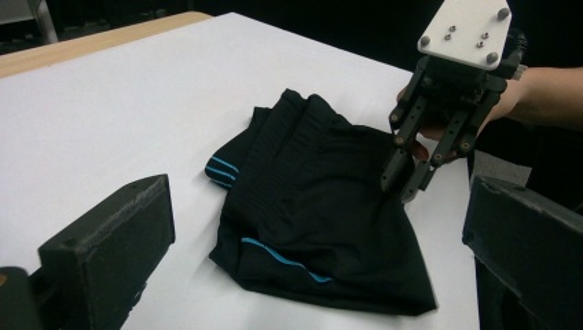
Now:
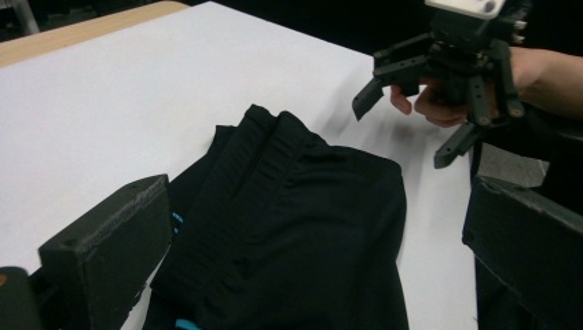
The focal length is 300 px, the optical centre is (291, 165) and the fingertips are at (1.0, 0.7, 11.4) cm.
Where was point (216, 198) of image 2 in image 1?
[262, 157]
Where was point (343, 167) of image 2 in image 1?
[361, 140]
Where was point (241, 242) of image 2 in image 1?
[286, 187]
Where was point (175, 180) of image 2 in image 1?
[225, 146]
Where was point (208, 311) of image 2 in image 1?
[266, 230]
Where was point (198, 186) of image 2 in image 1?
[246, 149]
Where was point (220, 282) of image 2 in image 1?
[274, 211]
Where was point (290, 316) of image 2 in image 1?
[328, 239]
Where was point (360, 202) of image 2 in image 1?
[376, 167]
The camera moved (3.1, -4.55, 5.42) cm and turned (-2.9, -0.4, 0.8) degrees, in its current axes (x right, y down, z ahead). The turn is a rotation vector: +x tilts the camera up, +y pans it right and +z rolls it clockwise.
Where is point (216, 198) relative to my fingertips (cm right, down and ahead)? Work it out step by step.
Same point in image 1: (262, 157)
Lens distortion: small
Corrected for the turn = (262, 157) rotated by (2.9, 0.4, -0.8) degrees = (264, 142)
Shift in y = 142 - 198 = -56 px
Pixels from centre = 142 - 165 = -23 px
Depth = (focal length × move down - pixels from centre × move ahead) / shift = (300 × (-4.55) - (-23) × 5.42) / (-56) = (-1365 - (-124.66)) / (-56) = -1240.34 / (-56) = 22.1 cm
Right of the camera = (x - centre x) × depth / focal length = (216 - 291) × 22.1 / 300 = -5.5 cm
Down from the camera = (y - centre y) × depth / focal length = (198 - 165) × 22.1 / 300 = 2.4 cm
Offset = (right, down, depth) - fingertips = (-5.5, 2.4, 22.1) - (1.0, 0.7, 11.4) = (-6.5, 1.7, 10.7) cm
Between the fingers? no
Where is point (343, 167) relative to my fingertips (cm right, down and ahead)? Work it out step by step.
Same point in image 1: (361, 140)
Lens distortion: small
Corrected for the turn = (361, 140) rotated by (2.9, 0.4, -0.8) degrees = (363, 124)
Shift in y = 124 - 167 = -43 px
Pixels from centre = 124 - 165 = -41 px
Depth = (focal length × move down - pixels from centre × move ahead) / shift = (300 × (-4.55) - (-41) × 5.42) / (-43) = (-1365 - (-222.22)) / (-43) = -1142.78 / (-43) = 26.6 cm
Right of the camera = (x - centre x) × depth / focal length = (343 - 291) × 26.6 / 300 = 4.6 cm
Down from the camera = (y - centre y) × depth / focal length = (167 - 165) × 26.6 / 300 = 0.2 cm
Offset = (right, down, depth) - fingertips = (4.6, 0.2, 26.6) - (1.0, 0.7, 11.4) = (3.6, -0.5, 15.2) cm
Between the fingers? no
